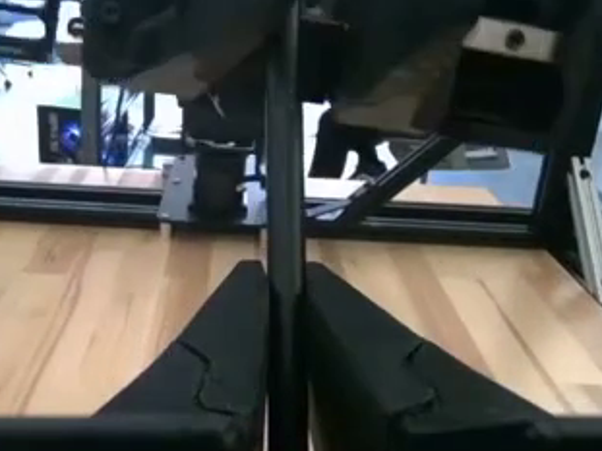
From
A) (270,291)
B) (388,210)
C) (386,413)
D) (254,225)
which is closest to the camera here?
(386,413)

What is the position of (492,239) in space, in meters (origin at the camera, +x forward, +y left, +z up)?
(0.702, -0.202, -0.013)

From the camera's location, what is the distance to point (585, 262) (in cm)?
64.8

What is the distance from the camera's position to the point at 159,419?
0.120 ft

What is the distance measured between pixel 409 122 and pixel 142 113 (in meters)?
2.436

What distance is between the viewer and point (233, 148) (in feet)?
2.149

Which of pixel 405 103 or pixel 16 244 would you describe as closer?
pixel 405 103

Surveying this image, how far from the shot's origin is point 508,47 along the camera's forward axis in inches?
7.15

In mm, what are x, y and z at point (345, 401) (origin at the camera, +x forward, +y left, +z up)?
(77, -5, -21)

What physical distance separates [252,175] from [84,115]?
132.8 cm

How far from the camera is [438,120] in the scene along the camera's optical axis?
7.44 inches

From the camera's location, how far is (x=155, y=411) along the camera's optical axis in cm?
5.9

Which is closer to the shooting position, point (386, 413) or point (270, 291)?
point (386, 413)

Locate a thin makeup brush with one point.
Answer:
[279,120]

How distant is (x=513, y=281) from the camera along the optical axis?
635 millimetres

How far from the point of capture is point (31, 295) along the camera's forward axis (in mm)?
521

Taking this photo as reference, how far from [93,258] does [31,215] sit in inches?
4.45

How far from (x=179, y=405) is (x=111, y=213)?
627 mm
